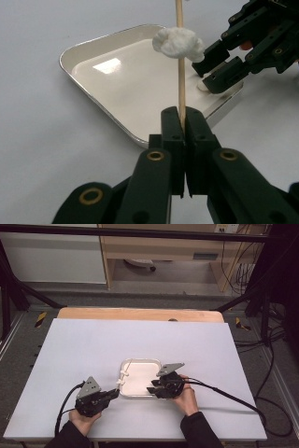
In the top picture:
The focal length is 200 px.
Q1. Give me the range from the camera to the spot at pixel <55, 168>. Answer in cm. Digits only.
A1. 14.4

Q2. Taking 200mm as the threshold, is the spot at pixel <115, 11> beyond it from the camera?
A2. yes

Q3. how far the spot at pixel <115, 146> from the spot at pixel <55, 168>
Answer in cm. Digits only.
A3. 4.4

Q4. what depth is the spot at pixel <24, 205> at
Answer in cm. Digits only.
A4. 12.6

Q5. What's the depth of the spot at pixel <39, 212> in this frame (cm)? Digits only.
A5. 12.5

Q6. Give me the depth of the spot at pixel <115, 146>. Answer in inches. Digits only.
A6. 6.3

